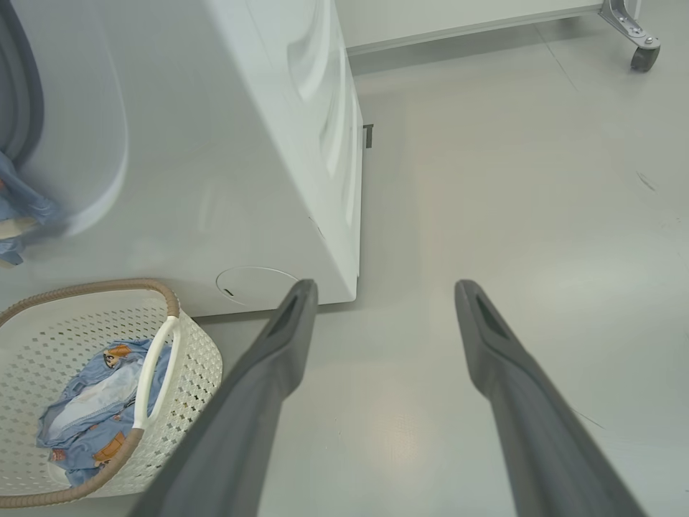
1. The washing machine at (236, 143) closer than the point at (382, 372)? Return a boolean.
true
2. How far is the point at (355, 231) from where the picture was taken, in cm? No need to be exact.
approximately 52 centimetres
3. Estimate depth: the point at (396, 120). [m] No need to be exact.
approximately 0.75 metres
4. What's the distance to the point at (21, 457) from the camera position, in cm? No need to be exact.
approximately 44 centimetres
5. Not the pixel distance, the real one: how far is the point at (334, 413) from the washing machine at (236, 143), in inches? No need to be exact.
approximately 13 inches
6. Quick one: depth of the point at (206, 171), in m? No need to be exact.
approximately 0.29 metres
